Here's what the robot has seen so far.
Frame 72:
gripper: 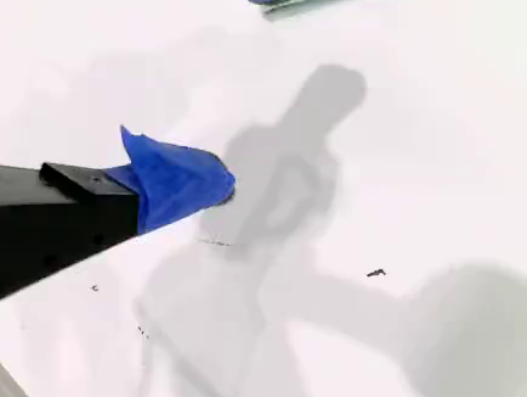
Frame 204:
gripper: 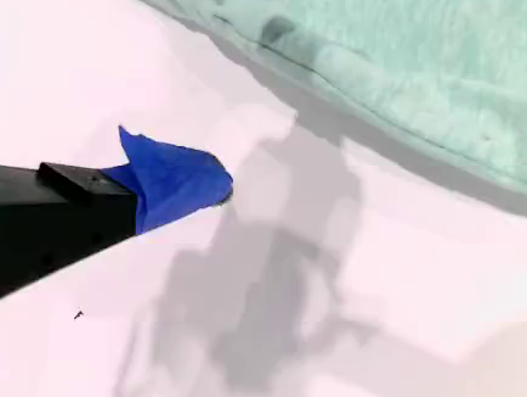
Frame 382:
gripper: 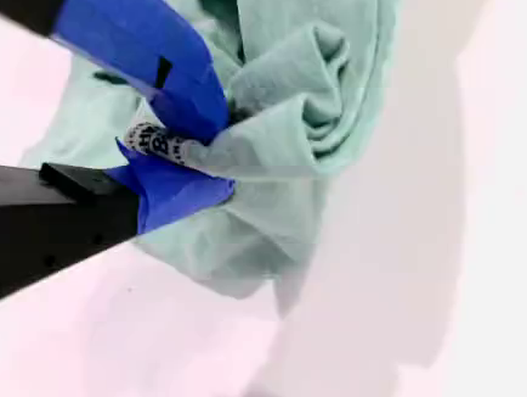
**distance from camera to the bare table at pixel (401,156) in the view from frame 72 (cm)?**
about 12.3 centimetres

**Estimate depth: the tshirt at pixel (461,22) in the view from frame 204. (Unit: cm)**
about 11.8 centimetres

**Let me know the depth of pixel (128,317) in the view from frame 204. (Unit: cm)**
about 17.4 centimetres

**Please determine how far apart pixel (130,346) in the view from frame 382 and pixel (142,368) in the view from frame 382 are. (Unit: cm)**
about 1.0 centimetres

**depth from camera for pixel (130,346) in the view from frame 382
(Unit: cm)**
about 18.6 centimetres

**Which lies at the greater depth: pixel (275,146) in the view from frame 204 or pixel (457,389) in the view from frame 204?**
pixel (275,146) in the view from frame 204

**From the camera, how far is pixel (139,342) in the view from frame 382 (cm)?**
about 18.4 centimetres

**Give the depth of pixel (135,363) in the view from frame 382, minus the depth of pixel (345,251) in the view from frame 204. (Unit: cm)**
4.2 centimetres

